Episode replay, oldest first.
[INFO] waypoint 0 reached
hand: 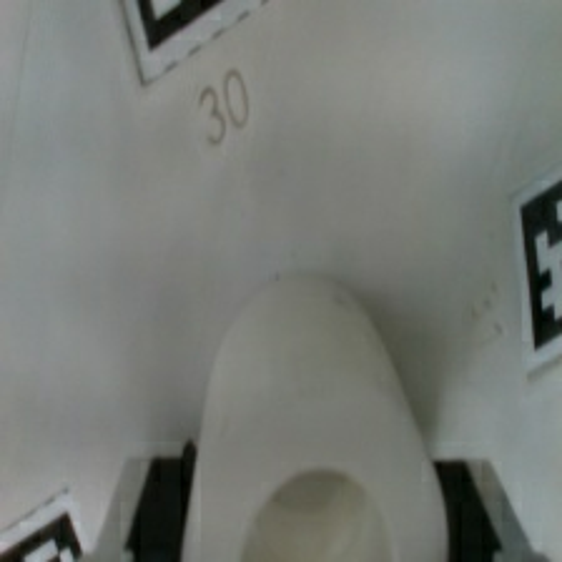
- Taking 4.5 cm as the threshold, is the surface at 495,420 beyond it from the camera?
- yes
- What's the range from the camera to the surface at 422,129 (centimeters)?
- 7.9 cm
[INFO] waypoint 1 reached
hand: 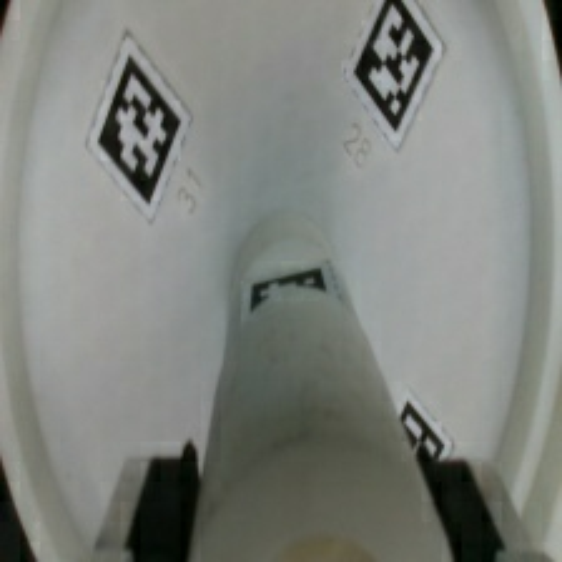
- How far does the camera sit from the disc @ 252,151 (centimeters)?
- 13.9 cm
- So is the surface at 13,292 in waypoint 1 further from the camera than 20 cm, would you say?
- no
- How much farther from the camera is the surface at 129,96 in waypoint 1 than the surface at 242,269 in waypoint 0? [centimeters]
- 5.0 cm
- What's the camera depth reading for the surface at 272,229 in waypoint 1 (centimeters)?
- 14.0 cm
